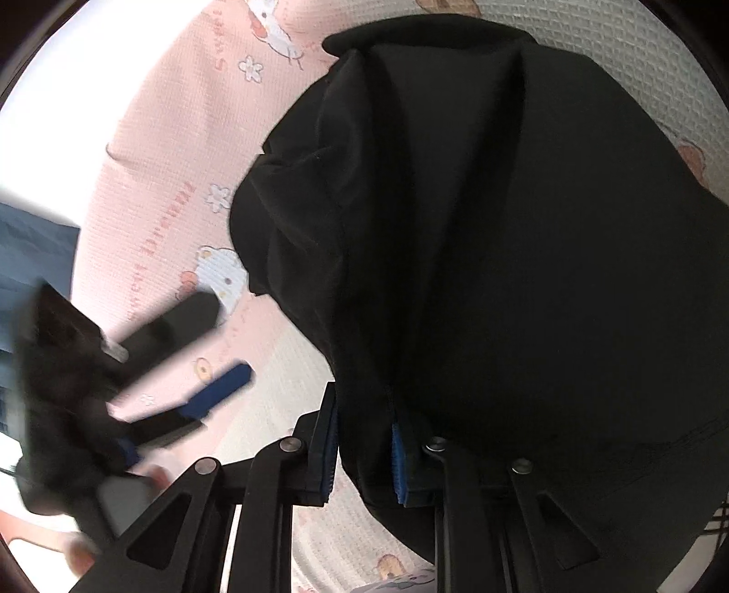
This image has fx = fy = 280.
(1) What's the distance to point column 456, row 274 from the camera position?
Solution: About 4.6 in
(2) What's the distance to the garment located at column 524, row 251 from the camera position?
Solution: About 4.1 in
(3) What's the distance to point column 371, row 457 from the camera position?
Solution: About 3.7 in
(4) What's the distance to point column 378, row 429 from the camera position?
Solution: About 3.8 in
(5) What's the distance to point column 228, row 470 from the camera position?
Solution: About 2.6 in
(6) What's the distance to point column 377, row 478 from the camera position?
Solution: About 3.7 in
